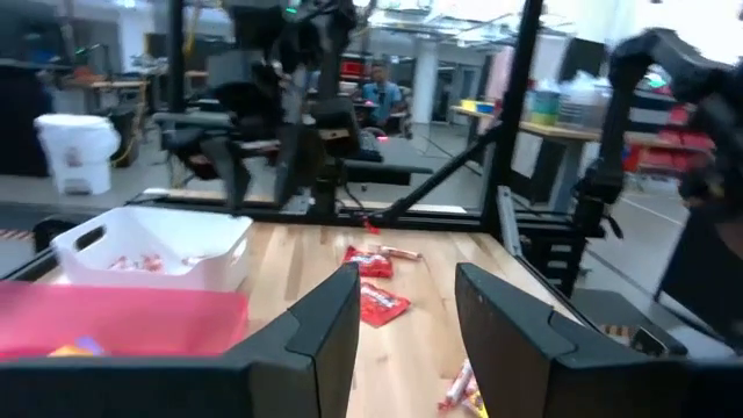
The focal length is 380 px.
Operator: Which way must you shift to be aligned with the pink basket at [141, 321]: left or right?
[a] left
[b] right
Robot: [a]
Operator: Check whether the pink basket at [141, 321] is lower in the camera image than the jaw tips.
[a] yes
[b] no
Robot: [a]
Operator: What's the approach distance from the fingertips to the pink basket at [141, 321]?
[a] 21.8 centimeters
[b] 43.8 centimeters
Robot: [a]
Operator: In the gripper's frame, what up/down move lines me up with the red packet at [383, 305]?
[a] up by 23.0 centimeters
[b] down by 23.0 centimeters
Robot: [b]
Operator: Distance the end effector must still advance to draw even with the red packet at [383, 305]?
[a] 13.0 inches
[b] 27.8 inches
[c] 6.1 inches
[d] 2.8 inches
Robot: [a]
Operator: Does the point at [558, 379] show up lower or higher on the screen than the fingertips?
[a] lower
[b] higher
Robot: [a]
